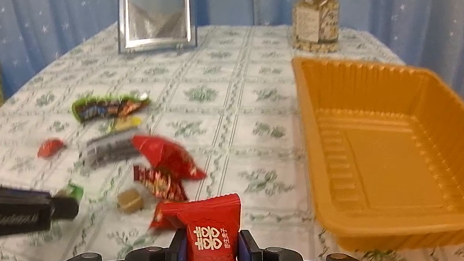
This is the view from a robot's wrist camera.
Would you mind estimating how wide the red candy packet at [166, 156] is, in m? 0.028 m.
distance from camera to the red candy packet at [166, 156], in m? 0.257 m.
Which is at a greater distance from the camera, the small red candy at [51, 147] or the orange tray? The small red candy.
